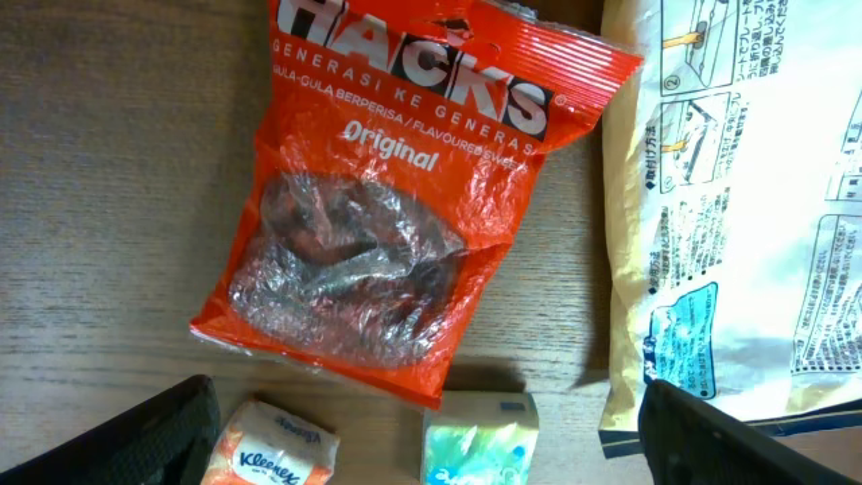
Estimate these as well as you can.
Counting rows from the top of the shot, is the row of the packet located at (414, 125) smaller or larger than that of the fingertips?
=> Smaller
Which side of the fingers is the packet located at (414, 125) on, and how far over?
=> Left by 0.4 centimetres
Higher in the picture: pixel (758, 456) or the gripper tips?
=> The gripper tips
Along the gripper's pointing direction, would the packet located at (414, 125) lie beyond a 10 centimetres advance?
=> No
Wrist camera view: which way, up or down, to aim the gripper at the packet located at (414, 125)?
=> Up
